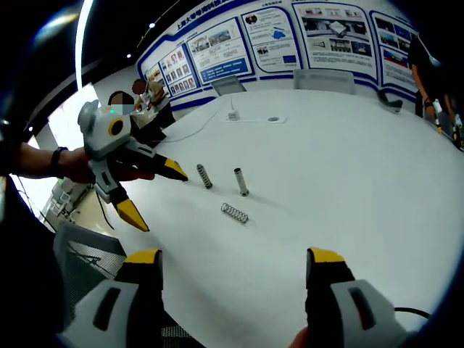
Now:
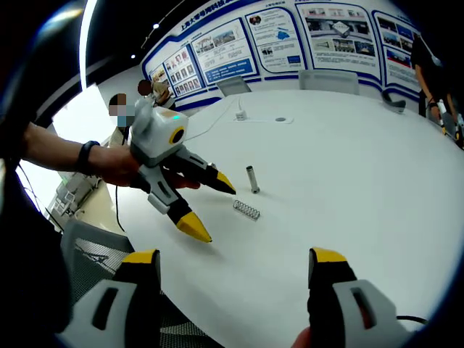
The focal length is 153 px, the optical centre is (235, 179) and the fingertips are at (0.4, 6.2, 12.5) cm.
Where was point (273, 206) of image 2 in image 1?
[263, 209]
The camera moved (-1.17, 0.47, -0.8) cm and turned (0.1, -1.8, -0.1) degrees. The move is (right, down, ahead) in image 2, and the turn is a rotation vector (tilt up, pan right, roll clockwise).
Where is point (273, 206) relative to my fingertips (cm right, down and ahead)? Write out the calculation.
Same point in image 1: (263, 209)
Lens distortion: small
With the camera's turn undone = (263, 209) rotated by (-0.1, 1.8, 0.1) degrees = (268, 210)
Disparity in x = 268 - 273 = -5 px, too small to triangulate
Depth ≈ 25.3 cm
Right of the camera ≈ 6.6 cm
Down from the camera ≈ 4.7 cm
Offset = (right, down, depth) - fingertips = (6.6, 4.7, 25.3) - (0.4, 6.2, 12.5) = (6.2, -1.5, 12.8) cm
Is that point where the fingertips would close? no
